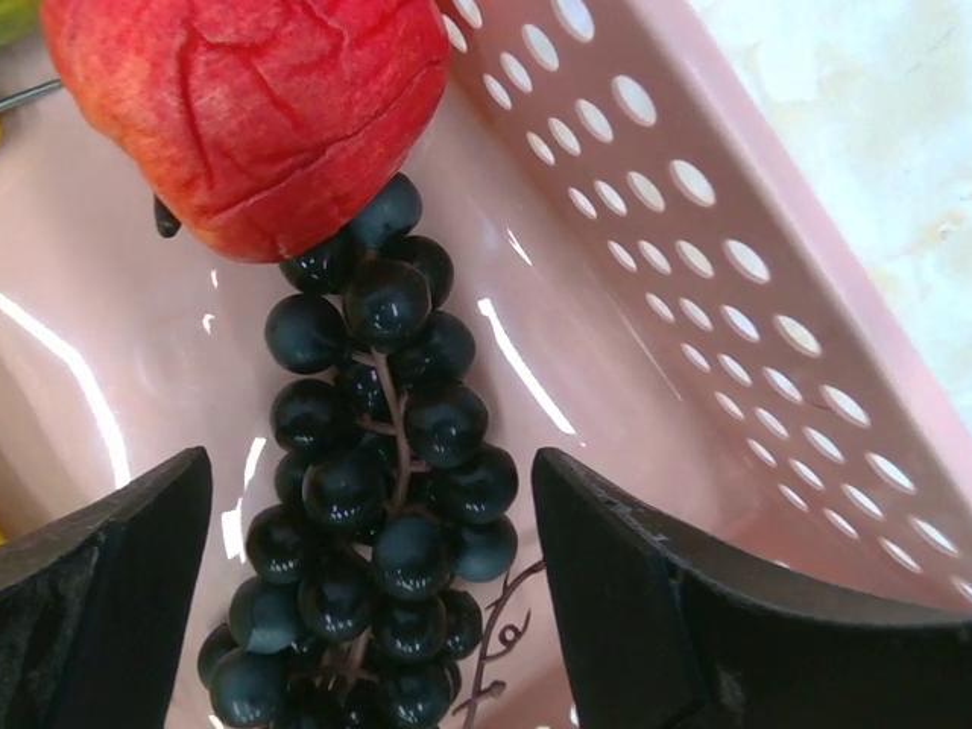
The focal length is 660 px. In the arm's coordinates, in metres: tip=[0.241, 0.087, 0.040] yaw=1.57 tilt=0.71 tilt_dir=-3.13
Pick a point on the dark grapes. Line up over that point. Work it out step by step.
Dark grapes: pixel (375, 456)
Where the gripper would land: (371, 459)
Error right in the picture ≈ 0.001 m
Error up in the picture ≈ 0.000 m
Picture right, in the arm's axes = (cos(yaw), sin(yaw)) = (cos(1.57), sin(1.57)) = (0.001, 1.000)
Picture up, in the arm's axes = (-sin(yaw), cos(yaw)) = (-1.000, 0.001)
Move = error right × picture right + error up × picture up = 0.001 × (0.001, 1.000) + 0.000 × (-1.000, 0.001) = (0.000, 0.001) m
Goal = tip + move = (0.241, 0.087) + (0.000, 0.001) = (0.241, 0.088) m
Distance to move = √(0.000² + 0.001²) = 0.001 m
Lined up before the move (within 0.02 m)? 0.001 < 0.02, so yes
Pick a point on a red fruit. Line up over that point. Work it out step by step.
Red fruit: pixel (246, 107)
Where the gripper would land: (371, 459)
Error right in the picture ≈ -0.017 m
Error up in the picture ≈ 0.067 m
Picture right, in the arm's axes = (cos(yaw), sin(yaw)) = (cos(1.57), sin(1.57)) = (0.001, 1.000)
Picture up, in the arm's axes = (-sin(yaw), cos(yaw)) = (-1.000, 0.001)
Move = error right × picture right + error up × picture up = -0.017 × (0.001, 1.000) + 0.067 × (-1.000, 0.001) = (-0.067, -0.017) m
Goal = tip + move = (0.241, 0.087) + (-0.067, -0.017) = (0.174, 0.070) m
Distance to move = √((-0.067)² + (-0.017)²) = 0.069 m
Lined up before the move (within 0.02 m)? 0.069 ≥ 0.02, so no
